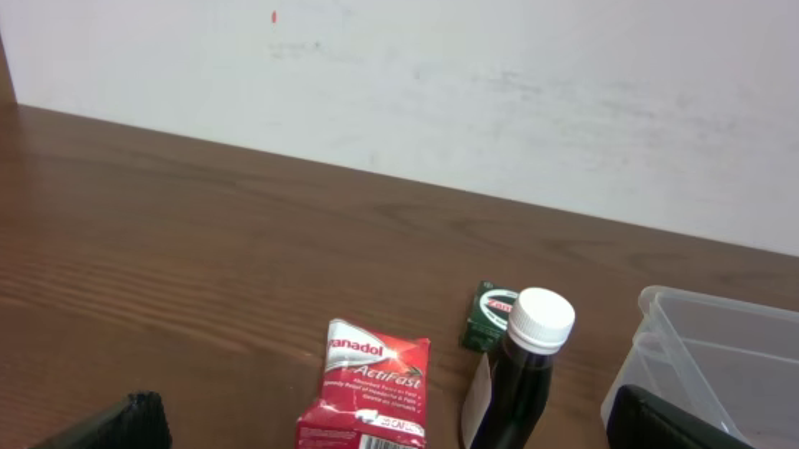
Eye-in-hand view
Which side of the dark bottle at (509, 389) is its near side to the gripper, right or left, as the camera sees it?
Answer:
Left
Stitching this image onto the right end of a panorama, would the container at (729, 356) sit nearer the stitch line than the far edge?
Answer:
No
